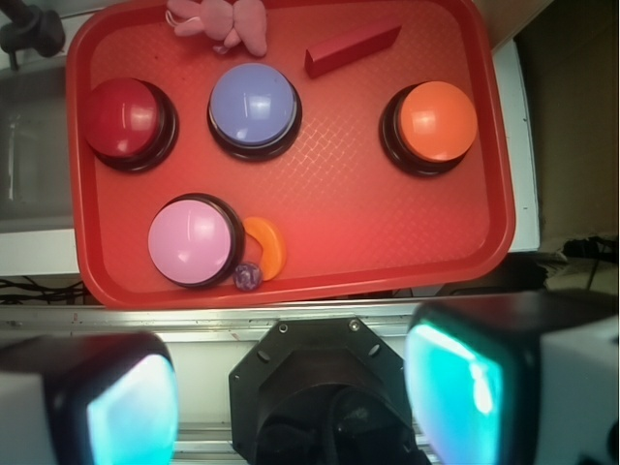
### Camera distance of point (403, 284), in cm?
29.6 cm.

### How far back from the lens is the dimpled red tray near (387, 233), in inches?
12.1 in.

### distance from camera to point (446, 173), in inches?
12.2 in.

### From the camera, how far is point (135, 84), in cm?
28.2 cm.

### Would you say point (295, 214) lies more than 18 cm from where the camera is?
Yep.

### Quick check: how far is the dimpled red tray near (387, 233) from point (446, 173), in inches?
3.3 in.

